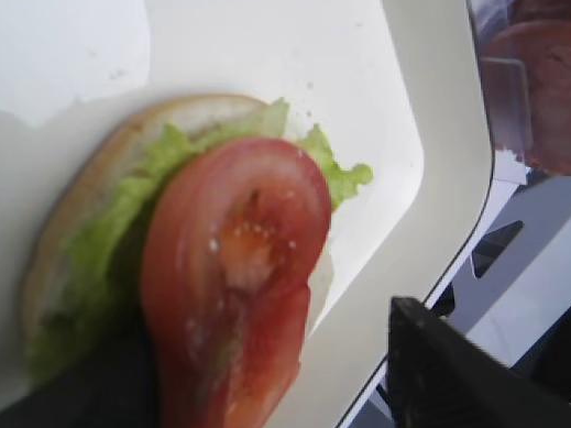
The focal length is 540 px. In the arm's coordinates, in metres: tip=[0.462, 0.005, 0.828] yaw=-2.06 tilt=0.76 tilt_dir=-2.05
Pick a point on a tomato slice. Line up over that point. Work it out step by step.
Tomato slice: at (235, 305)
Spot straight below the gripper: (271, 329)
Offset right in the picture ≈ -0.012 m
Offset up in the picture ≈ 0.012 m
Picture right, in the arm's axes = (cos(yaw), sin(yaw)) = (cos(-2.06), sin(-2.06)) = (-0.470, -0.883)
Picture up, in the arm's axes = (-sin(yaw), cos(yaw)) = (0.883, -0.470)
Move = offset right × picture right + offset up × picture up = -0.012 × (-0.470, -0.883) + 0.012 × (0.883, -0.470) = (0.016, 0.005) m
New position = tip + move = (0.462, 0.005) + (0.016, 0.005) = (0.478, 0.010) m
Distance to move = √(0.016² + 0.005²) = 0.017 m
Already lined up (within 0.02 m)? 0.017 < 0.02, so yes
